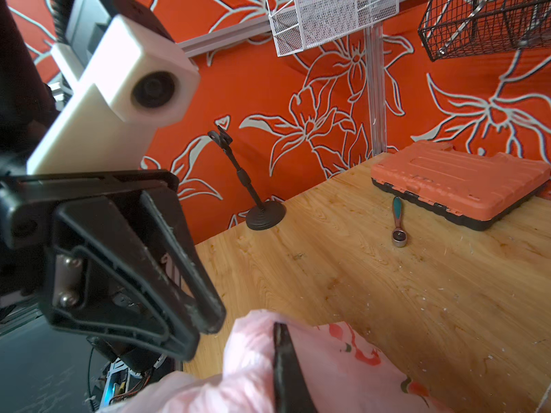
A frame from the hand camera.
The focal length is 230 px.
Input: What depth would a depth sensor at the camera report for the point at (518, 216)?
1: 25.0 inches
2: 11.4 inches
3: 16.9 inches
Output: 3
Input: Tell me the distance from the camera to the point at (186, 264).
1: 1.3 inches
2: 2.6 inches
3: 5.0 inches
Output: 3
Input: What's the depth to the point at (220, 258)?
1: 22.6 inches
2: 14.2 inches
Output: 1
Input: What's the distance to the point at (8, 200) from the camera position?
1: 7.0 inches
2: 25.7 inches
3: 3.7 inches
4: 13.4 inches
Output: 3
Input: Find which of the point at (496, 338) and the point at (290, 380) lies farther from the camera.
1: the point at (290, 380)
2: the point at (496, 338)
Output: 2
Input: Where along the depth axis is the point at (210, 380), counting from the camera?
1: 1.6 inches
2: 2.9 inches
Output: 2
